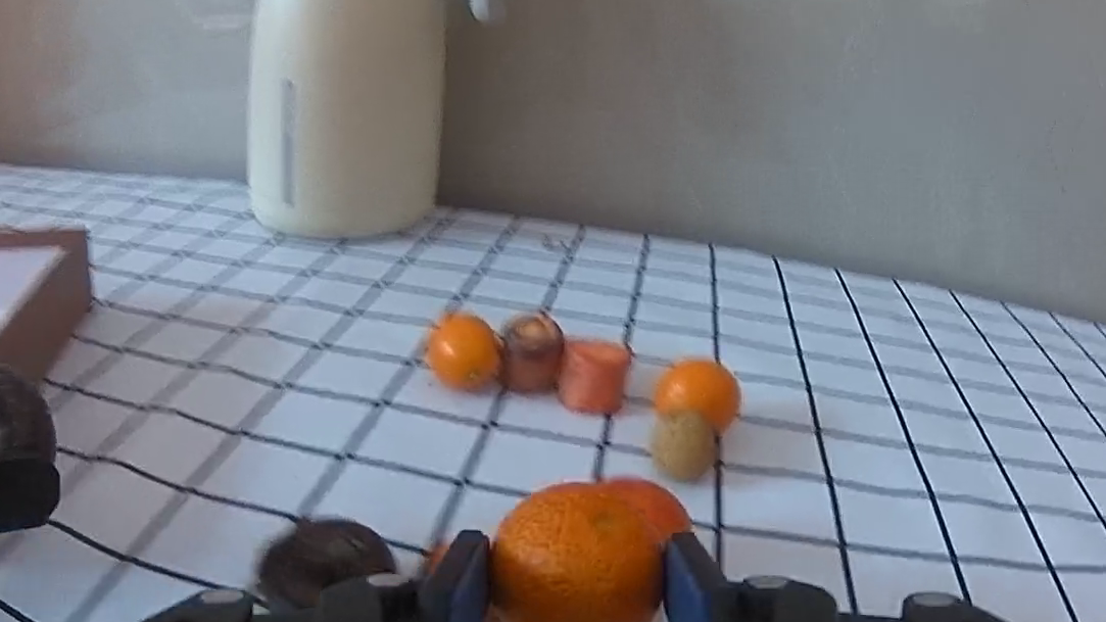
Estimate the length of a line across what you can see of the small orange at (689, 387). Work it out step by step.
Real size: about 3.5 cm
Endpoints: (661, 377), (741, 406)
Size in pixels = sqrt((741 - 661)^2 + (406 - 377)^2) = 85 px
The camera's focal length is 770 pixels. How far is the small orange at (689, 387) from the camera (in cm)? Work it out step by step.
Depth = focal length * real size / size in pixels = 770 * 3.5 / 85 = 31.7 cm
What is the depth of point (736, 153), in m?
0.54
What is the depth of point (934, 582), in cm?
25.3
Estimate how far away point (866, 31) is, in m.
0.49
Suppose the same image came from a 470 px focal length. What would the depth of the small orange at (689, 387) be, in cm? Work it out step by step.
Depth = focal length * real size / size in pixels = 470 * 3.5 / 85 = 19.4 cm
